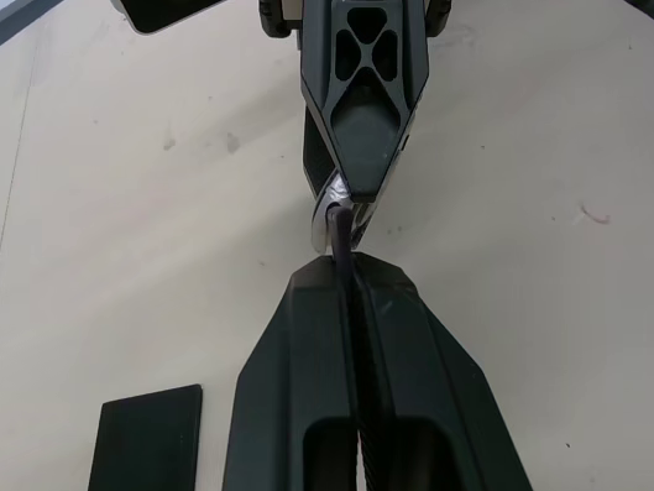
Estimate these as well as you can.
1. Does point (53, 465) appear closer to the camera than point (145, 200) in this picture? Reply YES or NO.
YES
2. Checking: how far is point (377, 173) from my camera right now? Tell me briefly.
That's 10.5 centimetres.
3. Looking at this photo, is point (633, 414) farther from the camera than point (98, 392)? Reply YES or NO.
NO
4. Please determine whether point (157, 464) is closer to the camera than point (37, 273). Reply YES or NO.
YES
